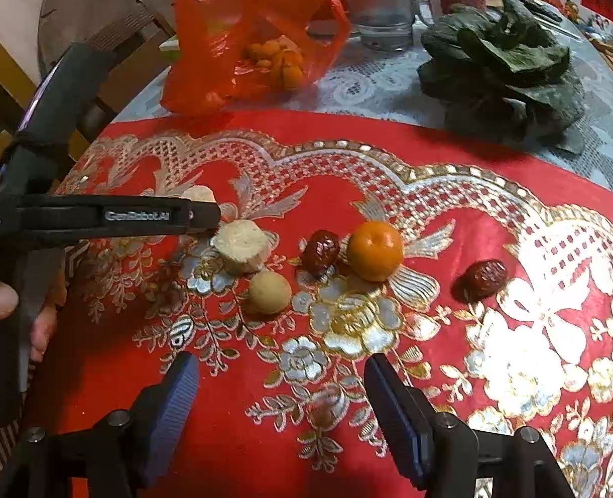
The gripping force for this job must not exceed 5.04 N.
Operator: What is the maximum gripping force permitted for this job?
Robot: 5.04 N
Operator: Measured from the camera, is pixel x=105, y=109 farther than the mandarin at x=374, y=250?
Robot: yes
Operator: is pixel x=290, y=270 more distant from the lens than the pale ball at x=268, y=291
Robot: yes
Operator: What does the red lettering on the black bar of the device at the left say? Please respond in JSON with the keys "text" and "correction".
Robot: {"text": "GenRobot.AI", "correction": "The lettering is white or light grey, not red."}
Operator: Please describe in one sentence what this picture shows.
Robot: A black hand-held gripper is positioned over a table with a red, floral-patterned covering, on which an orange fruit and several small brown and pale items are lying, with a plastic bag and a leafy green vegetable behind them.
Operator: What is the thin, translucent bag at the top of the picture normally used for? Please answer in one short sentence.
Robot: It is normally used for carrying goods such as groceries.
